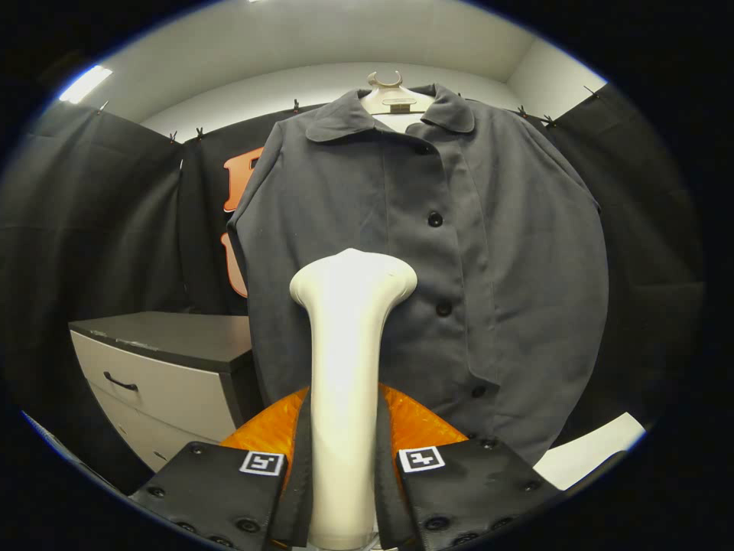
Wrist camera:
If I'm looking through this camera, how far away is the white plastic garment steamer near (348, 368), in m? I'd say 0.113 m.
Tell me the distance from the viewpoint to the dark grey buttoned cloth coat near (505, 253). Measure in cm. Its depth is about 22.8 cm.
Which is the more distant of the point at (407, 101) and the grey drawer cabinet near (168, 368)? The farther one is the point at (407, 101).
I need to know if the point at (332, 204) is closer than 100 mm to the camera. nope
